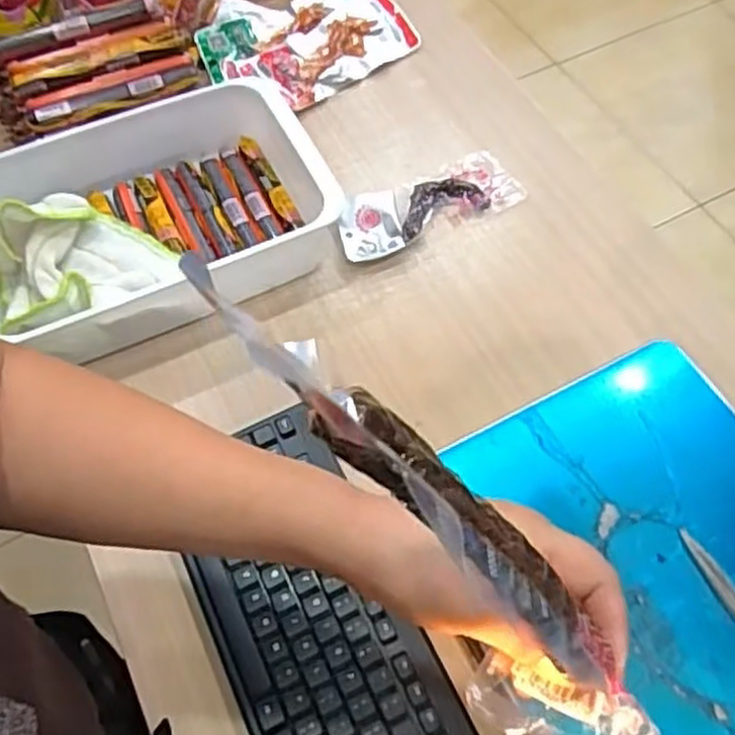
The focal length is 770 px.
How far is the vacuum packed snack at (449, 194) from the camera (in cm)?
77.0
